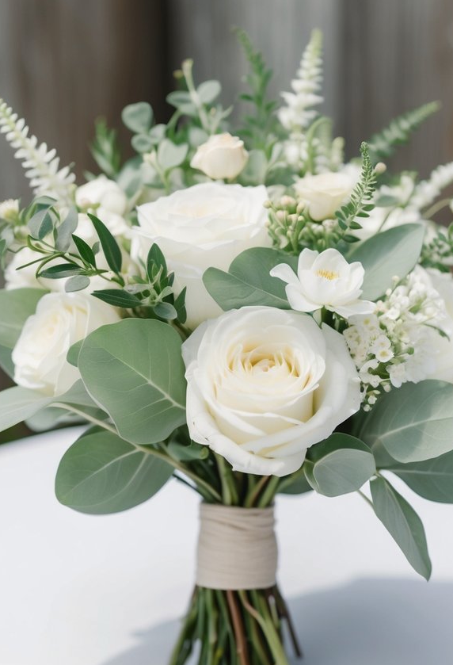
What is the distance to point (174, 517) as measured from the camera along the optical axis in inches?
43.6

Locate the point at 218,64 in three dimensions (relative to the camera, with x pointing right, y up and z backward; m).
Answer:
(-0.01, 0.48, -1.62)

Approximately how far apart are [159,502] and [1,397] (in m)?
0.46

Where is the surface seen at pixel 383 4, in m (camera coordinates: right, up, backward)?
(0.26, 0.54, -1.47)

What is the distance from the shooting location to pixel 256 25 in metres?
1.55

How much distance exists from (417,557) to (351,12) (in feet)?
3.55

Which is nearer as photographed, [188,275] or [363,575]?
[188,275]

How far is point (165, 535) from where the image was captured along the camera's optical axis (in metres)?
1.06

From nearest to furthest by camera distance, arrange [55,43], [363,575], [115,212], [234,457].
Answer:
1. [234,457]
2. [115,212]
3. [363,575]
4. [55,43]

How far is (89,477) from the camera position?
0.72 m

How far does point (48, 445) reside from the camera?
4.20ft

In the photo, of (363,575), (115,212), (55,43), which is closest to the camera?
(115,212)

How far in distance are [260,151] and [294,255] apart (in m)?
0.14

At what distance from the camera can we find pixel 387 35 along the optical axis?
4.85ft

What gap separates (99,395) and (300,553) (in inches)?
17.8

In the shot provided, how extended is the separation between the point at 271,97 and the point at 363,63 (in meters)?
0.18

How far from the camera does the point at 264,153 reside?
2.56 feet

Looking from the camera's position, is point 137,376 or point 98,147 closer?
point 137,376

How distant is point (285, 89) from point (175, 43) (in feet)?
0.83

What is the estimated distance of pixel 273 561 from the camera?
30.7 inches

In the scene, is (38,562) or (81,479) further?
(38,562)

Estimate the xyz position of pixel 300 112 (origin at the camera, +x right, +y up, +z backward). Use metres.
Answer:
(0.07, 0.20, -0.81)

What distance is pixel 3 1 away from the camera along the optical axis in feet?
5.16
